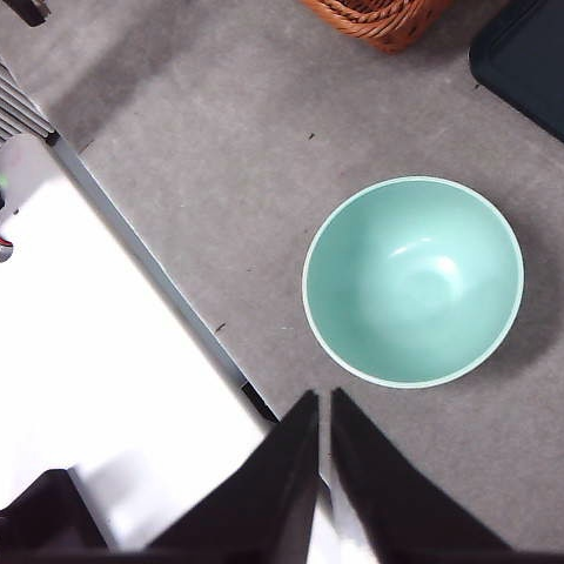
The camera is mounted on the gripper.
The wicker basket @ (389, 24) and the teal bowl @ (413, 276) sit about 159 mm from each other.
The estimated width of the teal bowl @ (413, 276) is 119 mm.
